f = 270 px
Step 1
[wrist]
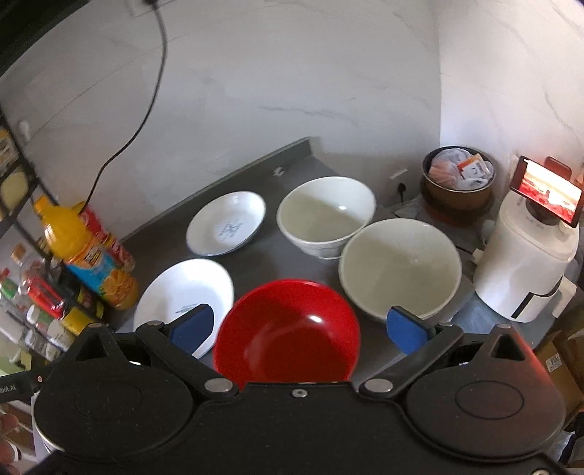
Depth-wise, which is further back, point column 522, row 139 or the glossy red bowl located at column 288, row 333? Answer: Point column 522, row 139.
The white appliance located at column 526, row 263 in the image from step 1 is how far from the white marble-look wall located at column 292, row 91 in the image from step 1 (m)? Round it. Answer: Approximately 0.62 metres.
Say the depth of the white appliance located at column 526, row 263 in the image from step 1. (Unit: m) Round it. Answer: Approximately 0.38 metres.
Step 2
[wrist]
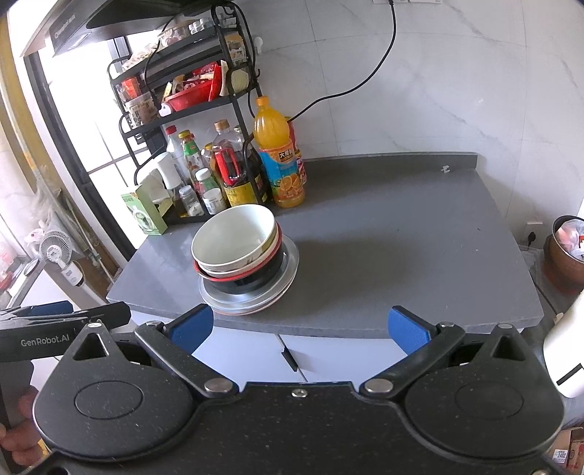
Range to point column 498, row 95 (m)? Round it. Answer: Approximately 0.50 metres.
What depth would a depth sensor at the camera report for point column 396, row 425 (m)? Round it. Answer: Approximately 0.04 metres.
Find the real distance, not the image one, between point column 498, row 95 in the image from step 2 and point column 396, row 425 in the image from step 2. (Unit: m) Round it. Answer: Approximately 0.82 metres.
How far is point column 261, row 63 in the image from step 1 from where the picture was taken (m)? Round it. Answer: Approximately 0.48 metres.
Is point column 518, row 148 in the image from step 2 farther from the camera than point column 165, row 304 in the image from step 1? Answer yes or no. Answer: Yes.
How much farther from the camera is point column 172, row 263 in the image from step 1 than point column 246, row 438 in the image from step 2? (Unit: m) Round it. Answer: 0.48 metres.
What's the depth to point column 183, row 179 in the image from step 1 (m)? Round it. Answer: Approximately 0.56 metres.
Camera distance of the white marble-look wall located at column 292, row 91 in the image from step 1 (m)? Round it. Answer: Approximately 0.56 metres.
